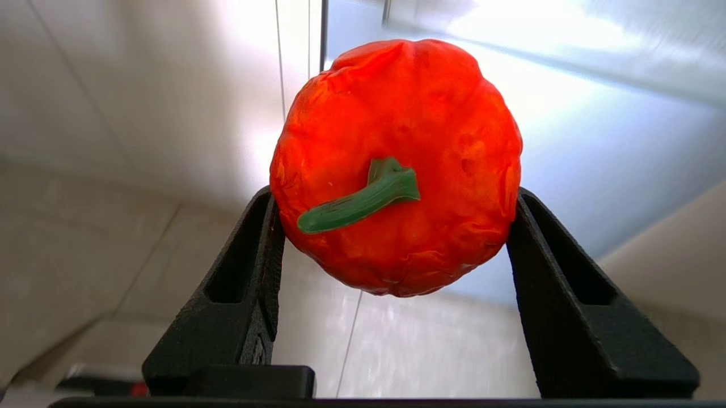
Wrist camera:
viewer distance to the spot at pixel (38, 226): 105.1 centimetres.
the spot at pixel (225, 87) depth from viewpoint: 70.3 centimetres.
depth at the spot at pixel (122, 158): 99.3 centimetres.
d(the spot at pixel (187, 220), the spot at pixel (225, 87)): 53.3 centimetres.
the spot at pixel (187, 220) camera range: 108.1 centimetres.
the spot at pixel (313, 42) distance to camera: 59.1 centimetres.
